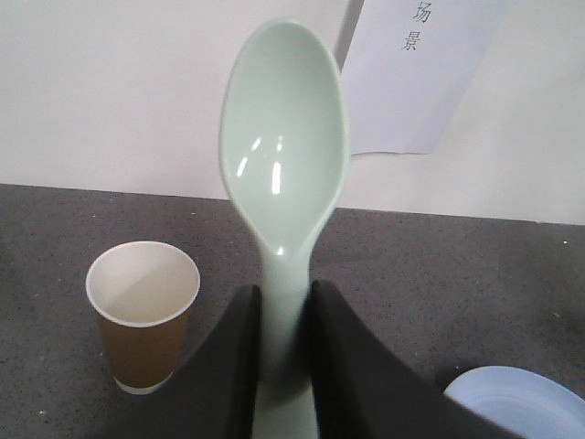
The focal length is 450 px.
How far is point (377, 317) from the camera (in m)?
0.55
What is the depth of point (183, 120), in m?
0.58
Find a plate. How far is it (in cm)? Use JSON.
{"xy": [518, 400], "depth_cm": 48.7}
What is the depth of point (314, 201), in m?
0.12
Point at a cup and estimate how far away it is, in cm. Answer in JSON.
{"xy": [141, 283], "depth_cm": 41.7}
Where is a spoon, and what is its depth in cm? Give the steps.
Position in the image: (285, 141)
Edges: (273, 21), (306, 398)
Size in the image = sqrt((306 - 273)**2 + (398 - 21)**2) = 378 px
Real size ~ 10.5 cm
Depth = focal length * real size / size in the image = 450 * 10.5 / 378 = 12.5 cm
